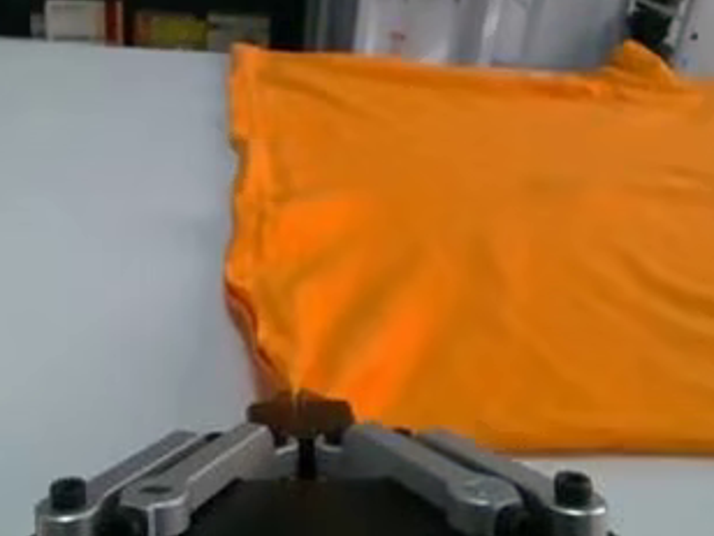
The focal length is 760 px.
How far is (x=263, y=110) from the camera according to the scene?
0.503m

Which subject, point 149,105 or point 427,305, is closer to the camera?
point 427,305

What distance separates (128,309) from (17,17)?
5.621 ft

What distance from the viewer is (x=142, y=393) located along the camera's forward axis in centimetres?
25.9

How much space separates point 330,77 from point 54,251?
306 mm

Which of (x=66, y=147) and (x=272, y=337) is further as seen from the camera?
(x=66, y=147)

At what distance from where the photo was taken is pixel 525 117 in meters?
0.551

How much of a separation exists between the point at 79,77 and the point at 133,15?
4.371 ft

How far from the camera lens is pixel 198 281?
1.056 ft

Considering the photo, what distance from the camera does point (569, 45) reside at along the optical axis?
1999mm

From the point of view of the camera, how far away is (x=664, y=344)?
327 mm

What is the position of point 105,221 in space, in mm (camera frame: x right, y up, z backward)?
(-122, 22, -357)

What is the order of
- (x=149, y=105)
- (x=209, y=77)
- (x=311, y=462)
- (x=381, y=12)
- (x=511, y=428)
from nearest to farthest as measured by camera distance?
(x=311, y=462)
(x=511, y=428)
(x=149, y=105)
(x=209, y=77)
(x=381, y=12)

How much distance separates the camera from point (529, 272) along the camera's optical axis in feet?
1.190

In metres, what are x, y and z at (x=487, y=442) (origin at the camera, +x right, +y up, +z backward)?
(0.042, -0.057, -0.263)

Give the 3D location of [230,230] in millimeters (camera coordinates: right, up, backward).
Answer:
(-62, 18, -364)

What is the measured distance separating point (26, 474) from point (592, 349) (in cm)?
21.5

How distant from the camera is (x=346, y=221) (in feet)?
1.255

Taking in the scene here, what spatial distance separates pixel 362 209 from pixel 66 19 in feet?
4.962

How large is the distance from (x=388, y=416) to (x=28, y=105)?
1.128 ft

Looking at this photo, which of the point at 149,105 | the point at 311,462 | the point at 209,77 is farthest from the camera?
the point at 209,77

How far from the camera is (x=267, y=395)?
0.267 metres

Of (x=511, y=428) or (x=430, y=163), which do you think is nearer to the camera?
(x=511, y=428)
